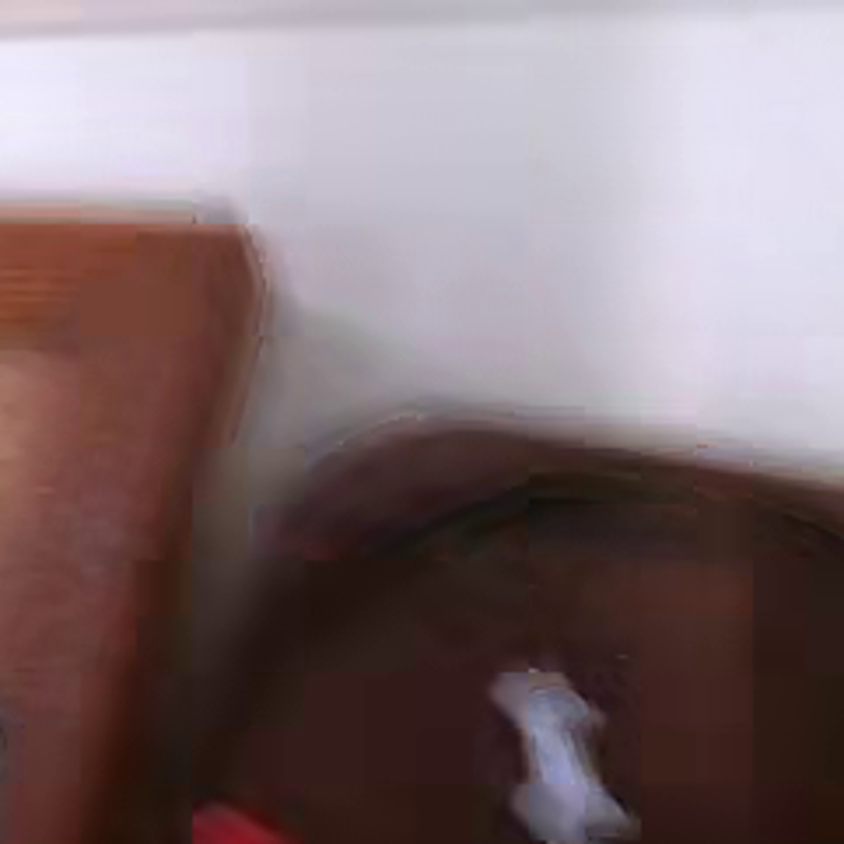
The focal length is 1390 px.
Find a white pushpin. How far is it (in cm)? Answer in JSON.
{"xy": [565, 807], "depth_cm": 15.8}
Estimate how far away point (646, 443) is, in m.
0.185
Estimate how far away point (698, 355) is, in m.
0.190
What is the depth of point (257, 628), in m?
0.173
